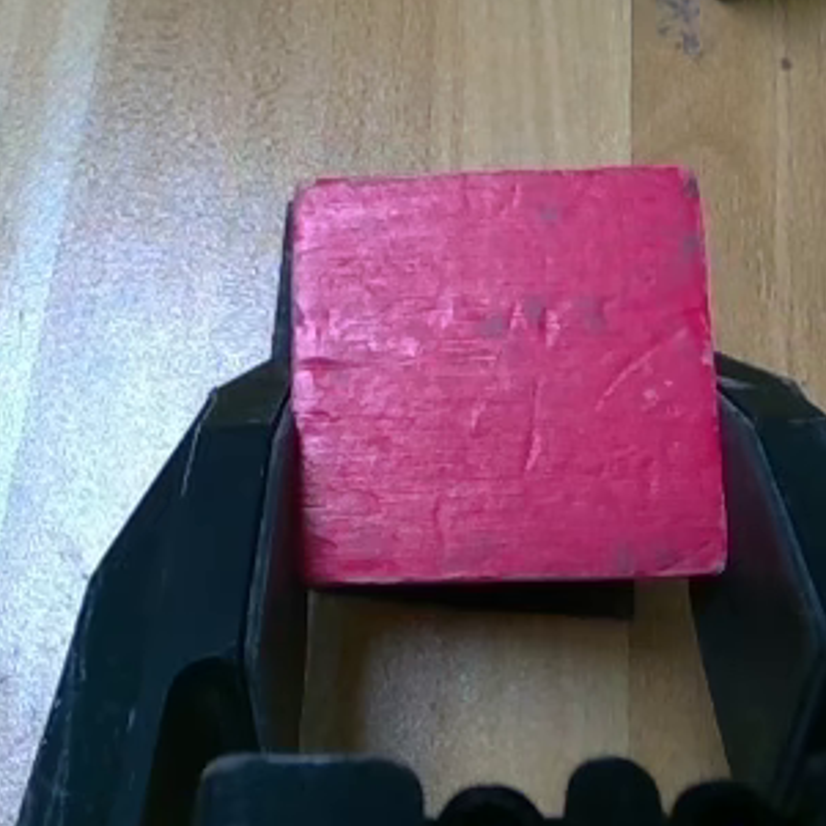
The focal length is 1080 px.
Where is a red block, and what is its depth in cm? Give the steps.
Location: (506, 366)
Opposite edges: (294, 384), (711, 370)
Size in the image = √((711 - 294)² + (384 - 370)²) = 417 px
Actual size ≈ 4.2 cm
Depth = focal length · actual size / size in the image = 1080 · 4.2 / 417 = 10.9 cm
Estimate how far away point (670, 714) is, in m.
0.131
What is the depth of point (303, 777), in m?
0.062
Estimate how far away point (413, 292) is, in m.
0.110
